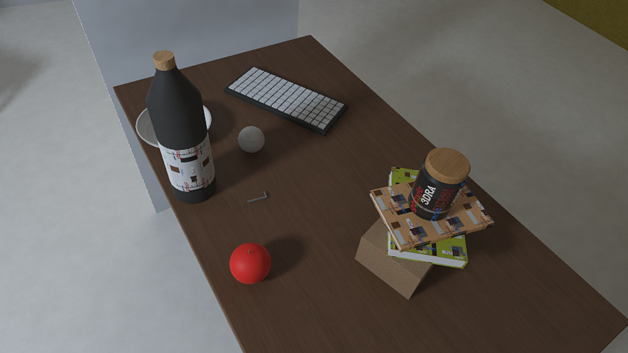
does the point at 478,232 sit closer to the lens than the bottle at 181,131 does
=> No.
Identify the one closer to the camera: the jar at 439,183 or the ball at 251,139.
=> The jar.
Farther one, the point at 617,104 or the book at 420,229?
=> The point at 617,104.
Length of the straight line joining the ball at 251,139 and the jar at 439,183?
=> Approximately 42.6 centimetres.
Of the point at 372,264 and the point at 11,326, is the latter farther from the camera?
=> Yes.
Find the depth of the point at 179,198.
=> Approximately 79.0 centimetres.
What's the depth to the point at 493,323?
=> Approximately 67.5 centimetres.
From where this photo was taken, how far away is the point at 399,225?
=> Approximately 65.6 centimetres.
